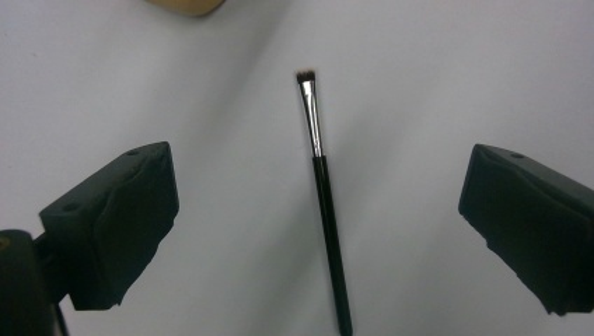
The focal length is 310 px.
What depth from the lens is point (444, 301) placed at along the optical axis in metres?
0.163

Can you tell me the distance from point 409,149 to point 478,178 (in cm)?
9.2

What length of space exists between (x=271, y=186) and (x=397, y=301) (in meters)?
0.093

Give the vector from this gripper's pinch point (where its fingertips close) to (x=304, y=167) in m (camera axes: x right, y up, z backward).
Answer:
(-0.001, -0.004, -0.059)

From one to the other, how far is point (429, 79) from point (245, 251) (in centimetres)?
13.7

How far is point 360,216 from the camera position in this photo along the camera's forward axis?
166 millimetres

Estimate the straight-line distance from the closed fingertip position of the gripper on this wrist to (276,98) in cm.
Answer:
7.0

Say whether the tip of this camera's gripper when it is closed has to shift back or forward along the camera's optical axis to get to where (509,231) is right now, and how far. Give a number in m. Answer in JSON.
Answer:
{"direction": "back", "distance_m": 0.040}

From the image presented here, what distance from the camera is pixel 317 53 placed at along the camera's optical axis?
16.6 cm

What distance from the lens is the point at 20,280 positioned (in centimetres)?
4.7

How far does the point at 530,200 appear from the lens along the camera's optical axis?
61 mm

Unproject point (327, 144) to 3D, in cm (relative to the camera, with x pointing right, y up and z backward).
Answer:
(1.6, 1.3, -16.6)

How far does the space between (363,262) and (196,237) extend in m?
0.093

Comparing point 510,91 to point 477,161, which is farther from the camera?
point 510,91

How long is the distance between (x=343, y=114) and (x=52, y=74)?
0.168 m

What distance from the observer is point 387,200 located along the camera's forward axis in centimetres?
16.5

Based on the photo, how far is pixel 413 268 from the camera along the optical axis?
0.164 metres

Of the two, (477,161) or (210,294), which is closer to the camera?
(477,161)

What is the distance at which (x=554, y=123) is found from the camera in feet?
0.524

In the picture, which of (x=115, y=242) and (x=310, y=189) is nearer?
(x=115, y=242)

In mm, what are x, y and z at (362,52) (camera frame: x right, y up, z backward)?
(35, 63, -164)

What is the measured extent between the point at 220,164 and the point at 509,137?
0.513 ft

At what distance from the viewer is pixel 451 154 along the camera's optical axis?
163 mm

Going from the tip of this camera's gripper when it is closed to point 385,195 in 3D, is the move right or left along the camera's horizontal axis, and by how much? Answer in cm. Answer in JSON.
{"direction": "right", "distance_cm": 4.3}

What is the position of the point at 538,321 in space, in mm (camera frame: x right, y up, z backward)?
(128, -81, -160)
